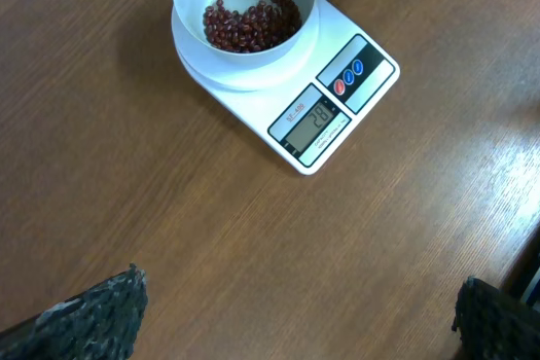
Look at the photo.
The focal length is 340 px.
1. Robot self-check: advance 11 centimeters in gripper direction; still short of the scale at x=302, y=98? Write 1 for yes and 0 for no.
1
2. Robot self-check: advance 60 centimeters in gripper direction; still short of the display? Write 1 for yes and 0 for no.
0
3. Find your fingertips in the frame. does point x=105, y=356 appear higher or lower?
lower
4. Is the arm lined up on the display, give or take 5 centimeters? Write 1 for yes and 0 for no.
1
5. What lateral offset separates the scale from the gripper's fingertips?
left: 0.4 centimeters
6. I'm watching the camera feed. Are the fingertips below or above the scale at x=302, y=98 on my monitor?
below
